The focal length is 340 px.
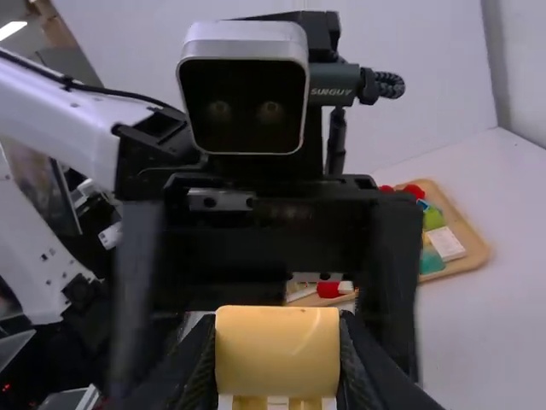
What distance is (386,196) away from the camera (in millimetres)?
144

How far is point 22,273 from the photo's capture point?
1.107 ft

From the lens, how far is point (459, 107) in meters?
0.717

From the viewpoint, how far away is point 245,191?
5.87 inches

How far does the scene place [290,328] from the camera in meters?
0.084

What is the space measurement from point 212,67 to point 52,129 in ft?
0.615

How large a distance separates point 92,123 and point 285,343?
20.6 cm

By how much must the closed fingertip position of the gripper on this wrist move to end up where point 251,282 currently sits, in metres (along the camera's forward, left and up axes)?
(0.066, 0.012, 0.000)

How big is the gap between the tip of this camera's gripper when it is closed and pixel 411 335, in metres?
0.047

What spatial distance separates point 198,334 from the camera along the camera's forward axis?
7.8 cm

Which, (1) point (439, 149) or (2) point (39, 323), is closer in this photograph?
(2) point (39, 323)

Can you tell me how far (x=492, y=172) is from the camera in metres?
0.593

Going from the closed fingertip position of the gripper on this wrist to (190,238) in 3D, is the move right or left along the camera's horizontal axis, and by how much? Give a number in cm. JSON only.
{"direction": "left", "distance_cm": 3.9}

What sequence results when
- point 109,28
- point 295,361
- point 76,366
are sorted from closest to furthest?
point 295,361 < point 76,366 < point 109,28

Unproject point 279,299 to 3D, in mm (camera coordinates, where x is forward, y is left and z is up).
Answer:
(161, -3, -44)

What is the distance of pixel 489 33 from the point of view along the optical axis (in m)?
0.649

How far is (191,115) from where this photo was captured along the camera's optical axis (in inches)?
4.65

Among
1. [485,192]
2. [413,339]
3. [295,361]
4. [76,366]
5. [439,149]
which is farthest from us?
[439,149]

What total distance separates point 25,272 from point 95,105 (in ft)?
0.696

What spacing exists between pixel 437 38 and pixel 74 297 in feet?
2.476

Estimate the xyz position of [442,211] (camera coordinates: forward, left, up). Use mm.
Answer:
(558, -282, -4)

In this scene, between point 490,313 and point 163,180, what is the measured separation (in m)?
0.378

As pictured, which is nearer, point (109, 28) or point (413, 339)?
point (413, 339)

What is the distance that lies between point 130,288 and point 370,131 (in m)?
0.718

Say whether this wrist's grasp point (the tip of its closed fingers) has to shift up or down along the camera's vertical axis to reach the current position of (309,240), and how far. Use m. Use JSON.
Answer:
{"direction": "up", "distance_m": 0.021}

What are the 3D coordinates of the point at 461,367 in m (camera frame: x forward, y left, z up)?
(0.337, -0.191, -0.162)
